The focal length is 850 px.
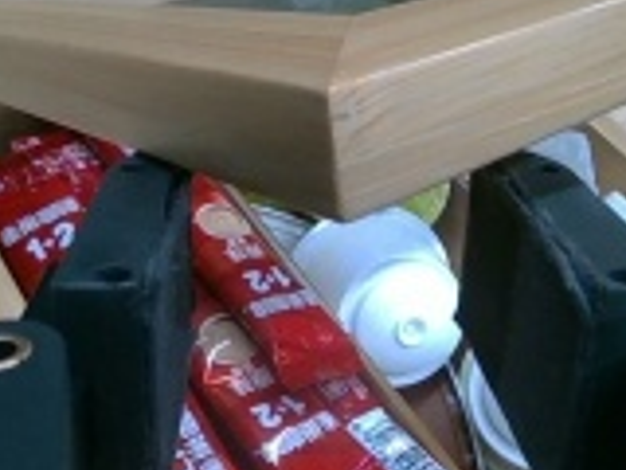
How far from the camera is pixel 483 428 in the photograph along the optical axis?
0.232 m

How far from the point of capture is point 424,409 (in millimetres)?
237

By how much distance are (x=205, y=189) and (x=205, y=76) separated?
14.9 cm

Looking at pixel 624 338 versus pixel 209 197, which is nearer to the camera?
pixel 624 338

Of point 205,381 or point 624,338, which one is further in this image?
point 205,381

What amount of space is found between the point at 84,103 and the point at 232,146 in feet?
0.116

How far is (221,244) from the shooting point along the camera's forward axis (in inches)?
8.58

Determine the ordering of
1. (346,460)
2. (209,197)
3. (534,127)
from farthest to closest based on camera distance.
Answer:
(209,197), (346,460), (534,127)

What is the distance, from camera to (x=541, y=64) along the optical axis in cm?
9.0

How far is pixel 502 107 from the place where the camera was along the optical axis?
8.8cm

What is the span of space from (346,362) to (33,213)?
0.286ft

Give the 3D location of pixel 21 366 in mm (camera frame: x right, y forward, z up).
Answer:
(-23, 65, -10)

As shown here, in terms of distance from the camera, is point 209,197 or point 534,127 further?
point 209,197

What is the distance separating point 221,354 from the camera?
0.670ft

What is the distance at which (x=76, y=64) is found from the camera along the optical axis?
0.107 metres

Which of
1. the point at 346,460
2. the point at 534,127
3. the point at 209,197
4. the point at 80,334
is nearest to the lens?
the point at 80,334

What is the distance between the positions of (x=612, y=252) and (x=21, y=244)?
0.540ft

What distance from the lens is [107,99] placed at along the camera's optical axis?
102 millimetres

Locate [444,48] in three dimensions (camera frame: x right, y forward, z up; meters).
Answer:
(0.012, 0.081, 0.018)

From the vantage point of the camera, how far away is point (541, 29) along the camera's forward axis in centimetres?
8.8

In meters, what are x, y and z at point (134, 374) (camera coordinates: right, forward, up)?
(-0.016, 0.074, -0.012)

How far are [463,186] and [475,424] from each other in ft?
0.254
